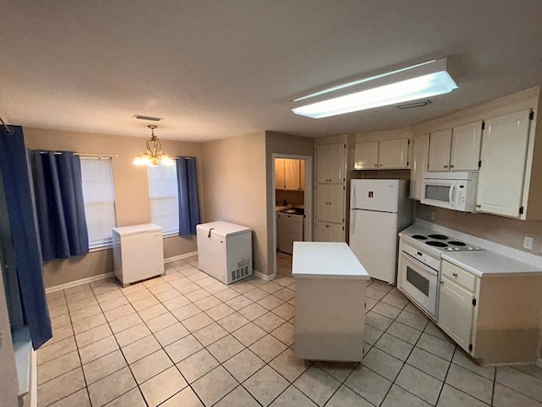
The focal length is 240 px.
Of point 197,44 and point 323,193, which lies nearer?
point 197,44

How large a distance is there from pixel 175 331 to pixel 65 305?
5.75 feet

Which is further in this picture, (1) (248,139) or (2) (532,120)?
(1) (248,139)

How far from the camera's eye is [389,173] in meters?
3.95

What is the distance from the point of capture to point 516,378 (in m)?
1.91

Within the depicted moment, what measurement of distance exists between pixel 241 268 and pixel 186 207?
1787mm

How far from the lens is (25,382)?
5.06 ft

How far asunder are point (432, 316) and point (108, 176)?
16.4 feet

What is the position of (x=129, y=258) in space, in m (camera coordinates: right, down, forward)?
(-2.17, 0.84, 3.72)

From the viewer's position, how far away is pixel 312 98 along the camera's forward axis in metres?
1.88

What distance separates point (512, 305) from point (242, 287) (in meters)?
3.06

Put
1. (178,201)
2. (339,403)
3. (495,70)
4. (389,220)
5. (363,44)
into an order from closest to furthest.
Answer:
1. (363,44)
2. (495,70)
3. (339,403)
4. (389,220)
5. (178,201)

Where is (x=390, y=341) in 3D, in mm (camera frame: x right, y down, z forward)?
(1230, 1408, 2391)

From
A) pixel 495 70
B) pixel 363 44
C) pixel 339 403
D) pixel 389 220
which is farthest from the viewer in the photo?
pixel 389 220

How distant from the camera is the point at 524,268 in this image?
1994 millimetres

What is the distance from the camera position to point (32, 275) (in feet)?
6.28

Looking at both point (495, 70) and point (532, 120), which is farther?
point (532, 120)

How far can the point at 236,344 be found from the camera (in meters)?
2.43

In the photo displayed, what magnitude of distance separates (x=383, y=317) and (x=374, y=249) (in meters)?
1.05

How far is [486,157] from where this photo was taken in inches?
86.4

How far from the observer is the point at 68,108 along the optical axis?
2.39 meters

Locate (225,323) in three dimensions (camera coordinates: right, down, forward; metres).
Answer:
(-0.52, 1.39, 2.77)

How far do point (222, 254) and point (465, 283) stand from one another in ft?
9.85
